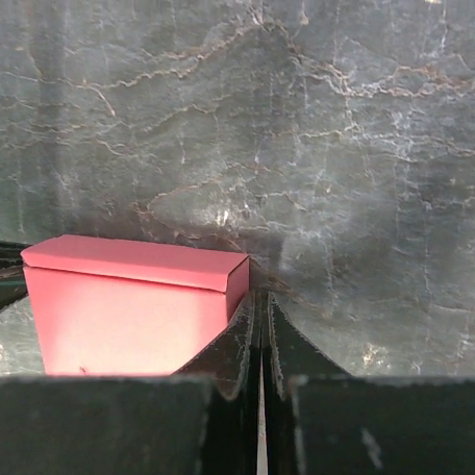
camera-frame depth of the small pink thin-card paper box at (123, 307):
6 in
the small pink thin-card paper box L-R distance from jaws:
2 in left
